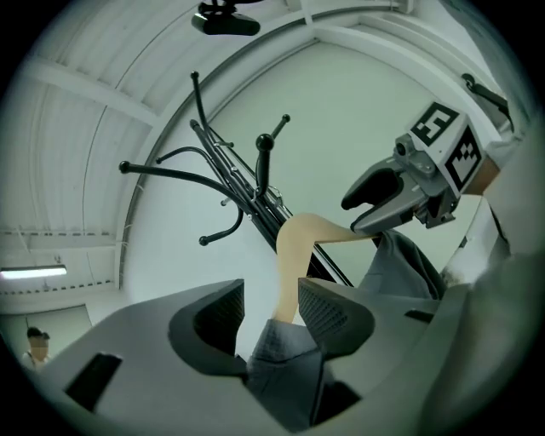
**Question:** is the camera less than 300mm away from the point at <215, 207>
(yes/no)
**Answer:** No

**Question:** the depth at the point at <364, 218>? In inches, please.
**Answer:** That's 5.7in.

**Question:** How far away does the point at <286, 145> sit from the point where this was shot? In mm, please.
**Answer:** Approximately 715mm.

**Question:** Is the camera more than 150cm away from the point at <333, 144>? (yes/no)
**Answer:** No

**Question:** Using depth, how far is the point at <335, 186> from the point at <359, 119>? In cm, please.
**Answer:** They're about 46.3cm apart.

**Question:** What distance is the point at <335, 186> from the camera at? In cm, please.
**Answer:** Roughly 61.4cm from the viewpoint.

